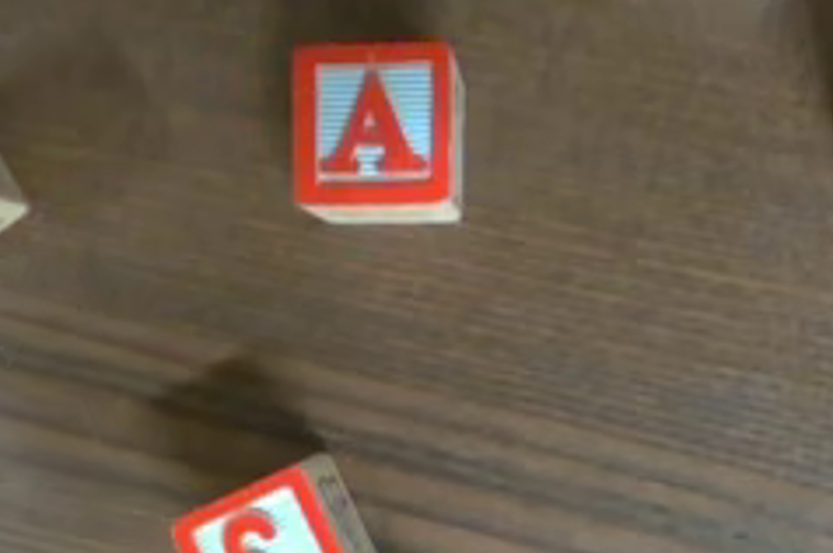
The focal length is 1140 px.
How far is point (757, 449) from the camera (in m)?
0.242
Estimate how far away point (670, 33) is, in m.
0.237
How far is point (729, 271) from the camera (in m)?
0.239
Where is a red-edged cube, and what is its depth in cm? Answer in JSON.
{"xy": [379, 89], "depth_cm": 21.4}
